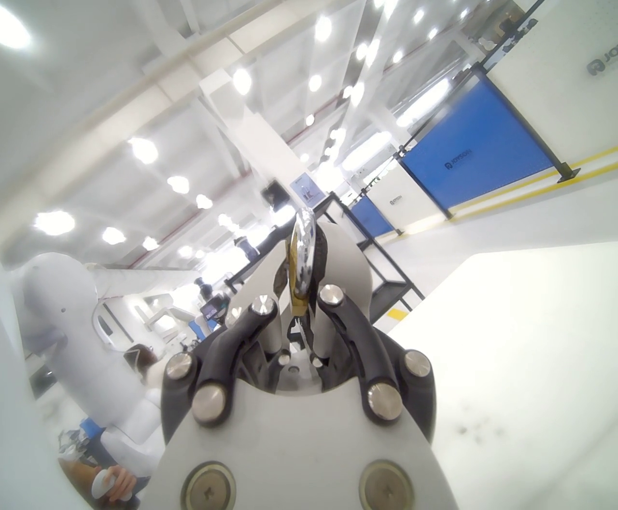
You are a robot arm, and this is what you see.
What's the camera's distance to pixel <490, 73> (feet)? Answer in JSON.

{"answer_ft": 5.6}

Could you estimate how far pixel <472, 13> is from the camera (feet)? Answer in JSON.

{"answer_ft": 13.9}

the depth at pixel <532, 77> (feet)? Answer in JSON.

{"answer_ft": 4.9}

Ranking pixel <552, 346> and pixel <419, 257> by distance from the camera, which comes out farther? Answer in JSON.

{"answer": "pixel <419, 257>"}

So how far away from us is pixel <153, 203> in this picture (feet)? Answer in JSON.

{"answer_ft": 12.0}

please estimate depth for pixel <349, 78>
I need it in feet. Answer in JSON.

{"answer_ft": 13.5}

